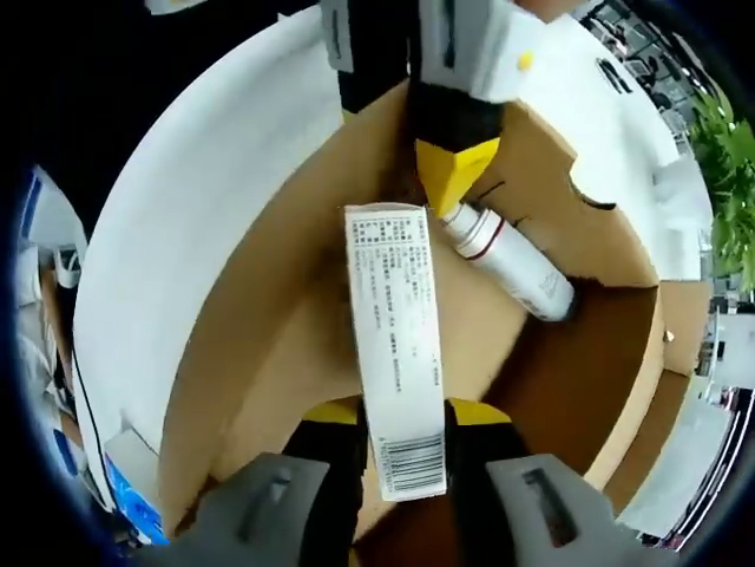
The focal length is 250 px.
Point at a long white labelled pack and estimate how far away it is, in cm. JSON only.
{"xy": [392, 282], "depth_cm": 8.0}
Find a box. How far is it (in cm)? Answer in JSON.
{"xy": [268, 354], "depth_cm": 12.6}
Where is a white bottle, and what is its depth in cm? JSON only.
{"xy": [488, 241], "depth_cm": 12.5}
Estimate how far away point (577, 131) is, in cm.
19.2
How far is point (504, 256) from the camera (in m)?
0.127
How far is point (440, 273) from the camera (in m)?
0.149
